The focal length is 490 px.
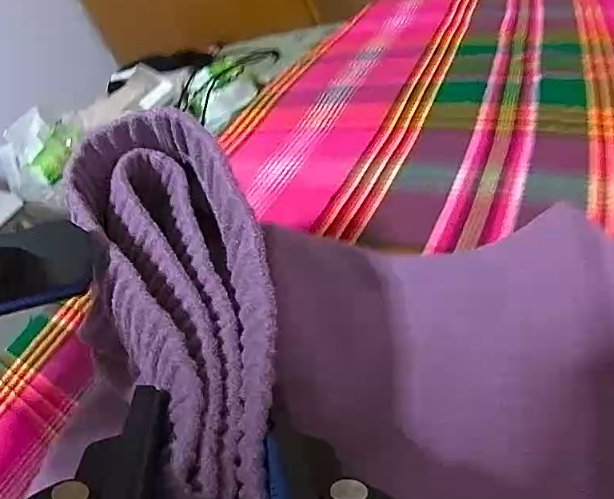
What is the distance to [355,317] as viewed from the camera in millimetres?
177

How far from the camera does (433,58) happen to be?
38.1 cm

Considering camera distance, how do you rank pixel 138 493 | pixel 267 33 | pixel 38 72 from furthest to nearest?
pixel 38 72 → pixel 267 33 → pixel 138 493

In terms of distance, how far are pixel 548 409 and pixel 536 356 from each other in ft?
0.063

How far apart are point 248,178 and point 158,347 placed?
225 mm

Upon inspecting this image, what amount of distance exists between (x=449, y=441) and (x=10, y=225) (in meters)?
0.973

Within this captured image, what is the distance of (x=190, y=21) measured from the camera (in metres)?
1.162

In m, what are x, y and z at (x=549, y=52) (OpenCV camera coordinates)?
(0.197, -0.152, 0.330)

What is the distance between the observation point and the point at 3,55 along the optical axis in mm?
1162

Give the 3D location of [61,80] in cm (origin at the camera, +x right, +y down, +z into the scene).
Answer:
(-74.4, -54.3, 132.8)

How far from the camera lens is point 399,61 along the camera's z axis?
39.6cm

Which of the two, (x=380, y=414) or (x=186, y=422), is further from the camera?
(x=380, y=414)

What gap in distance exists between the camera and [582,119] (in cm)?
25.8

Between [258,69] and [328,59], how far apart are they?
485 mm

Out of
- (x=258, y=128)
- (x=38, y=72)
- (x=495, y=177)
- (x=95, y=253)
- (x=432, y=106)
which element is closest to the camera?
(x=95, y=253)

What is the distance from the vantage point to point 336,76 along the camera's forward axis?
412 millimetres

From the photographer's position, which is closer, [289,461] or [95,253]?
[289,461]

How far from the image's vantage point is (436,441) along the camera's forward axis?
0.140 m

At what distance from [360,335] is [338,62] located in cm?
33.5

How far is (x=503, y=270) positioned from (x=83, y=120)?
874 mm

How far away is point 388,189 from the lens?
0.887ft

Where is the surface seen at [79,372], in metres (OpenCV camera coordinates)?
(-0.123, 0.068, 0.242)

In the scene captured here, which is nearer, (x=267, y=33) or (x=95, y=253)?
(x=95, y=253)
